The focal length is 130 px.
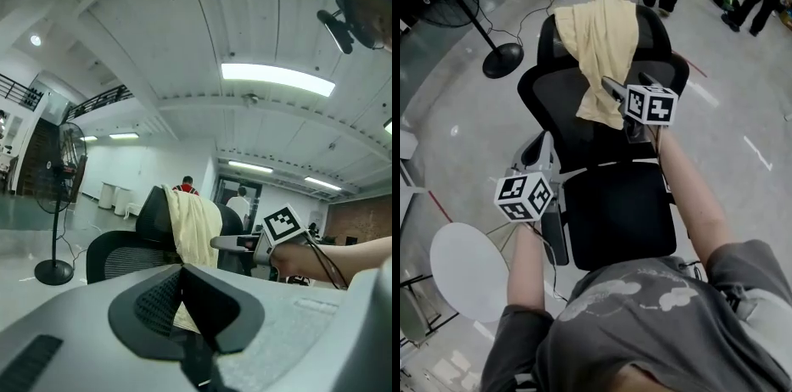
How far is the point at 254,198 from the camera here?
16.227ft

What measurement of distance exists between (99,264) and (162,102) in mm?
2736

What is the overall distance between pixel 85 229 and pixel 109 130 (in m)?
3.608

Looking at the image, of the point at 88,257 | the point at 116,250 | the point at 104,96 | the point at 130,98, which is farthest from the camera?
the point at 104,96

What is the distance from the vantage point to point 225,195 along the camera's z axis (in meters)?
5.265

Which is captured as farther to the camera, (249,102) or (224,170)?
(224,170)

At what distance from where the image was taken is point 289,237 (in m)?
0.182

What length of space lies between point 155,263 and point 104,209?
153.94 inches

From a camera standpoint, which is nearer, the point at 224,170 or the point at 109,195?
the point at 109,195

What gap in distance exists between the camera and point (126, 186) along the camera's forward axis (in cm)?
349.0

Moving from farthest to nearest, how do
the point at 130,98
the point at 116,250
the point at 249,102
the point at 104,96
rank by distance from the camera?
the point at 104,96, the point at 130,98, the point at 249,102, the point at 116,250

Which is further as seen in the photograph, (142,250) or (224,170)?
(224,170)

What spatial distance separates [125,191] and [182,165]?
1.657 m

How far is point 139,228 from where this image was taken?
0.268 metres

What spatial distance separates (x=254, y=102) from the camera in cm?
136.9

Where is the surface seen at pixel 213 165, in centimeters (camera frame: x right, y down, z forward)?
(52.0, -89.2, 374.8)

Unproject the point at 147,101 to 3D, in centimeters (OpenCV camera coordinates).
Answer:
(-82.1, -171.2, 189.9)

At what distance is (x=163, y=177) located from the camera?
326.8 cm

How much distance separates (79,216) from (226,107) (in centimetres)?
349.7

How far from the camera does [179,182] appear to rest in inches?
124.30

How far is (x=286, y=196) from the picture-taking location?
4.645 meters

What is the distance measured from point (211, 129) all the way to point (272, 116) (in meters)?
1.360

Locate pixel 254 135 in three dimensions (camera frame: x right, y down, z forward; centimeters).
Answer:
(131.3, -134.9, 262.8)
